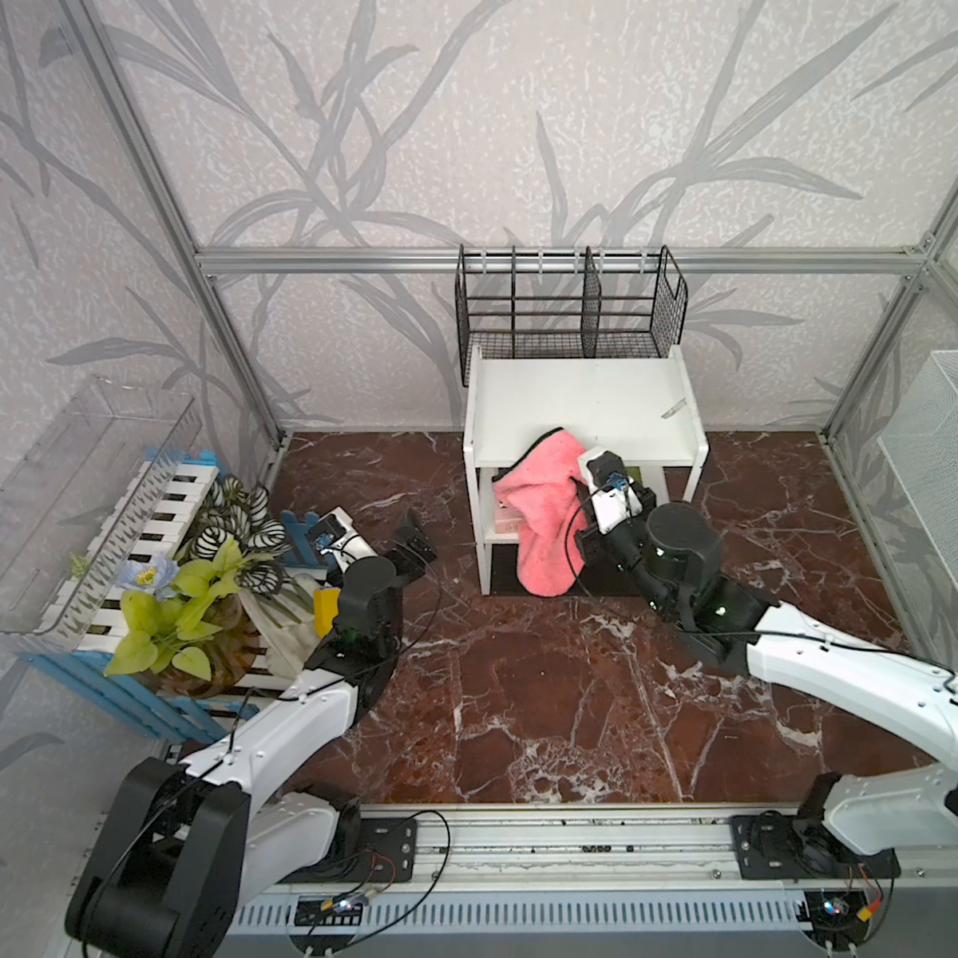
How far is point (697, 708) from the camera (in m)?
0.873
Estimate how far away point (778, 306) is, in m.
1.064
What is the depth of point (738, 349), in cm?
113.5
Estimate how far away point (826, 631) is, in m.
0.527
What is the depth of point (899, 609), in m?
1.016
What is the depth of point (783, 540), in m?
1.067
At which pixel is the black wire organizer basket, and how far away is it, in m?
(607, 298), 1.041 m
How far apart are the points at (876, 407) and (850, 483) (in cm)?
16.1
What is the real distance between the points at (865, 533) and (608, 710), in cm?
61.4
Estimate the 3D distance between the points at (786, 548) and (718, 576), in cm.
56.4
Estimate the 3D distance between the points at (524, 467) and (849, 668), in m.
0.388
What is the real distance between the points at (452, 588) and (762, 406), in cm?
75.6
